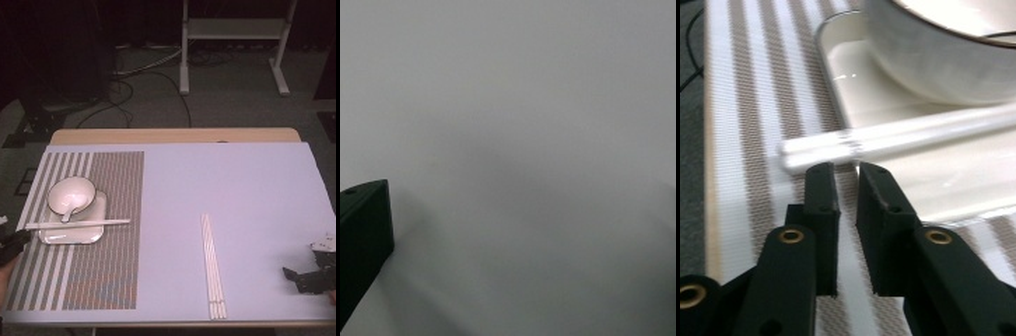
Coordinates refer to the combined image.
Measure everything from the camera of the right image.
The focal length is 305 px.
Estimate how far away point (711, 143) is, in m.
0.167
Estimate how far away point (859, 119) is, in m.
0.175
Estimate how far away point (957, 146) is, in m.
0.169
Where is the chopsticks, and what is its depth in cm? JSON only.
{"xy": [942, 129], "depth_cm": 14.8}
